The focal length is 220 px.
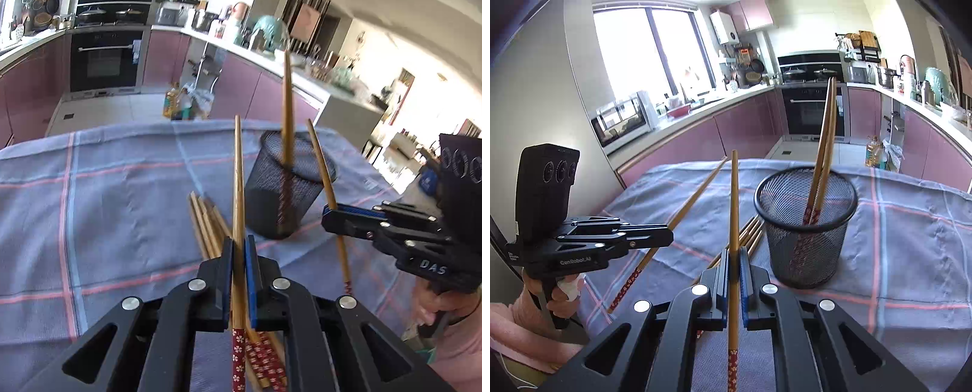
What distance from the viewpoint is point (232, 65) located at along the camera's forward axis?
1.164 meters

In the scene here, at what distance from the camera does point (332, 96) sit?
690 mm

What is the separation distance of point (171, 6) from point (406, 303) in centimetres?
306.8

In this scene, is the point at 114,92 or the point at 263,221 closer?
the point at 263,221

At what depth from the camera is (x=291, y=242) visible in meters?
0.252

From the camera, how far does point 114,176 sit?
0.232 metres

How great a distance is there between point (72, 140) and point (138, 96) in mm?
2211

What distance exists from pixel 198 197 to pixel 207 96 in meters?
1.542

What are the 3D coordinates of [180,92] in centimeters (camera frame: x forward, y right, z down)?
(163.5, -51.6, -87.1)

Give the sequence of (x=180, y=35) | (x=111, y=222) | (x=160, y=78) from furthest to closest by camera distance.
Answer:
(x=160, y=78)
(x=180, y=35)
(x=111, y=222)

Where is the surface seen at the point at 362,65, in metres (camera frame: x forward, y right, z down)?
(3.772, 2.871, -3.011)

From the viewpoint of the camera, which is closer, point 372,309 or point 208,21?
point 372,309

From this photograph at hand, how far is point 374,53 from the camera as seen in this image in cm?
361.6

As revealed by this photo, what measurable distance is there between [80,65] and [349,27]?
15.765ft

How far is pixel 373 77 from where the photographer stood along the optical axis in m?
4.144

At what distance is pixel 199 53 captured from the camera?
5.092 feet

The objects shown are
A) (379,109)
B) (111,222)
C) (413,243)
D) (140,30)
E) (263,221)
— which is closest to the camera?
(413,243)

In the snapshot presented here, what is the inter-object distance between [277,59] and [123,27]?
1.628 meters

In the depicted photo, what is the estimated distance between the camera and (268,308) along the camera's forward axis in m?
0.071

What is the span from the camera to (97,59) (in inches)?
57.42

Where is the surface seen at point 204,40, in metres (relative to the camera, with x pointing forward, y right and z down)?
(1.370, -0.281, -1.232)

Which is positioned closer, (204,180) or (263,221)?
(263,221)

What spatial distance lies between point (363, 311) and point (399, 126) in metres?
6.031
